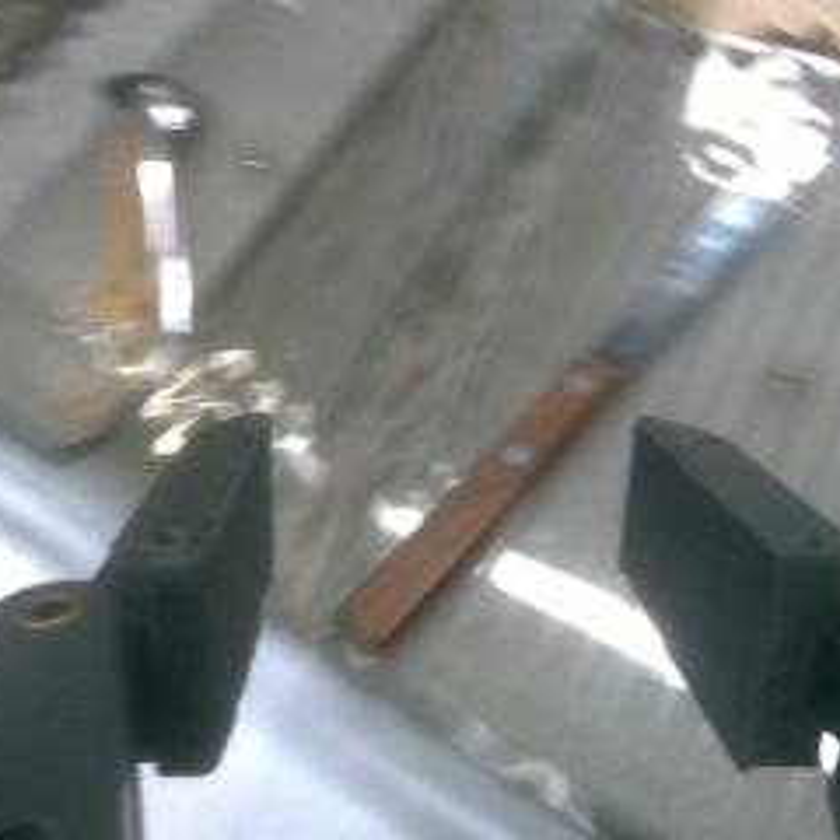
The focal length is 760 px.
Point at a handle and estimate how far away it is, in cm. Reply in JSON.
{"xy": [428, 554], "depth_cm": 19.6}
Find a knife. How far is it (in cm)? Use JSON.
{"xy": [740, 218], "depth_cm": 23.9}
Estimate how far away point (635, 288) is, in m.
0.23
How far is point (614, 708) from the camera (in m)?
0.18
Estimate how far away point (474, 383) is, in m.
0.23
